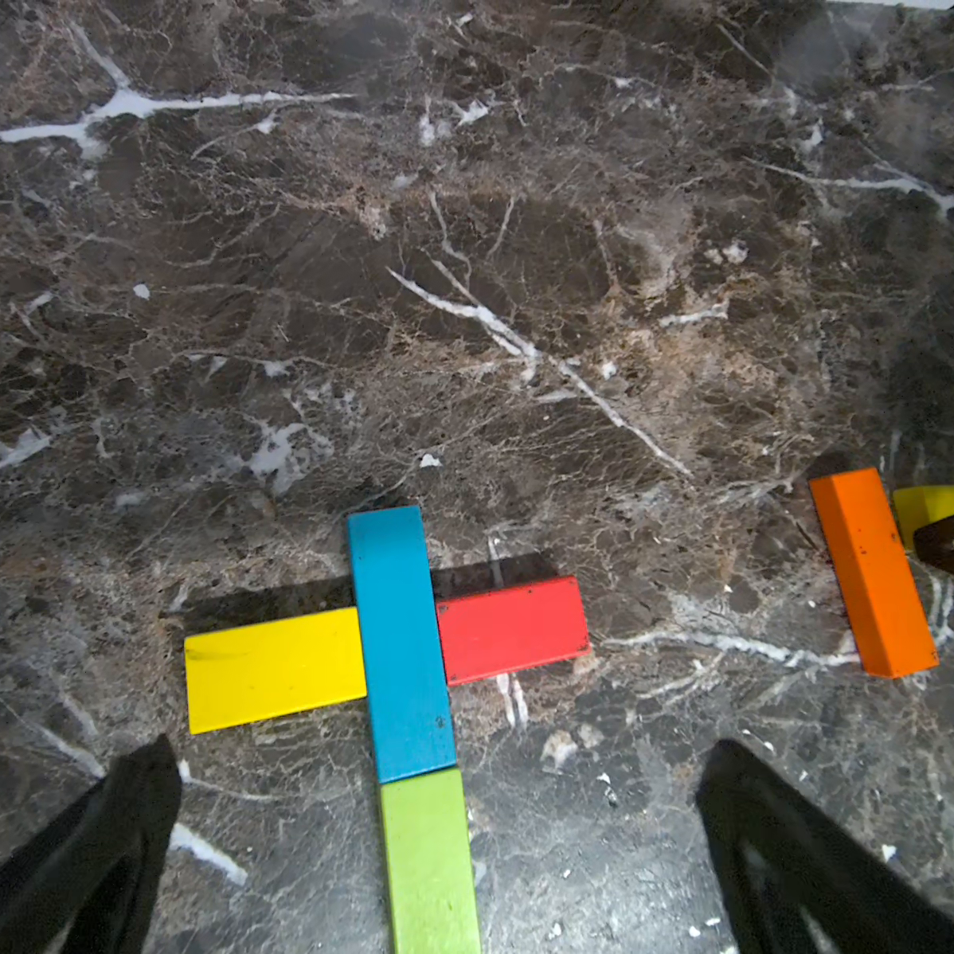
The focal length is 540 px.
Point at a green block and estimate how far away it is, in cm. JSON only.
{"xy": [434, 916], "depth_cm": 18.2}
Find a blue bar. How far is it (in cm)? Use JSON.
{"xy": [407, 709], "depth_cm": 19.4}
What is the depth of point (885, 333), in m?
0.305
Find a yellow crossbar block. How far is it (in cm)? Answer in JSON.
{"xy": [285, 666], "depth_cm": 18.8}
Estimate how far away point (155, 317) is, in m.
0.220
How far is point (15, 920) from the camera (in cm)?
6.1
